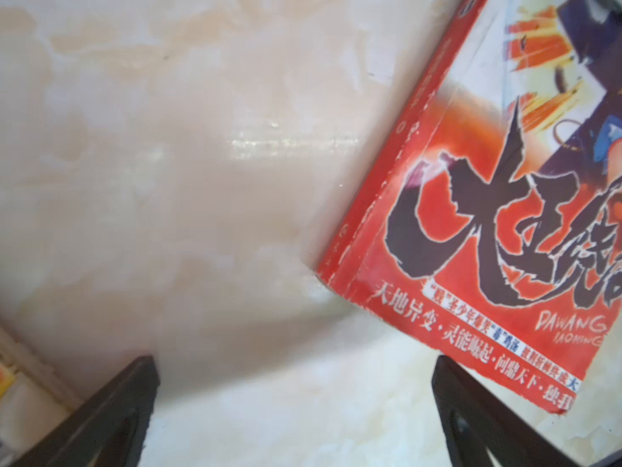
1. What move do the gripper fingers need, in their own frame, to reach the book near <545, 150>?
10.2 centimetres to the right, 5.4 centimetres up, 5.0 centimetres forward
